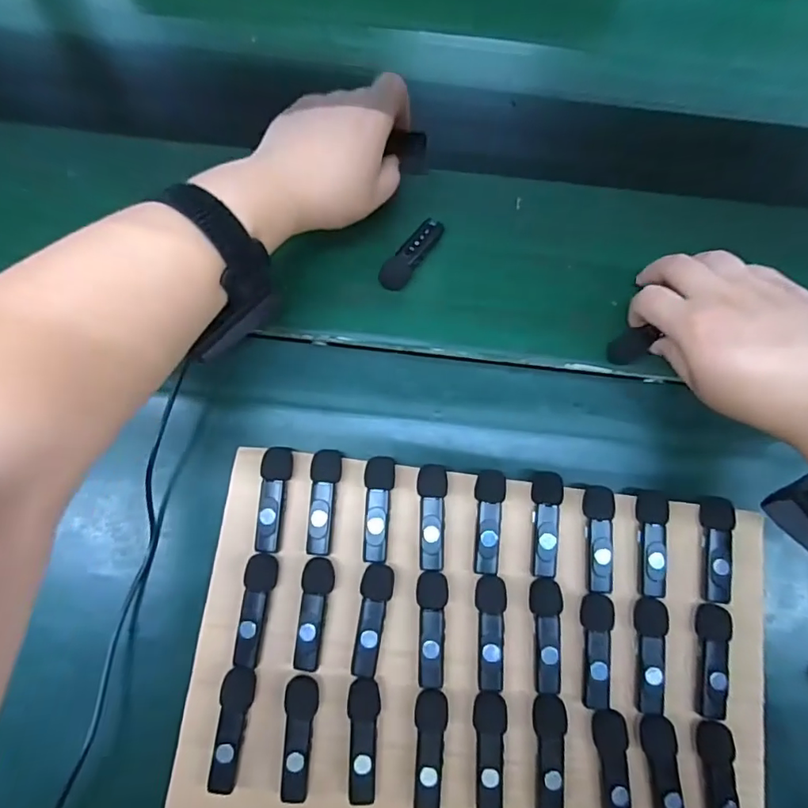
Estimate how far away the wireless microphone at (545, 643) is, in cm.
31.7
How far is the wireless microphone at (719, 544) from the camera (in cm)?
32.8
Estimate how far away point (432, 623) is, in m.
0.310
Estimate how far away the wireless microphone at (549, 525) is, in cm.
33.2
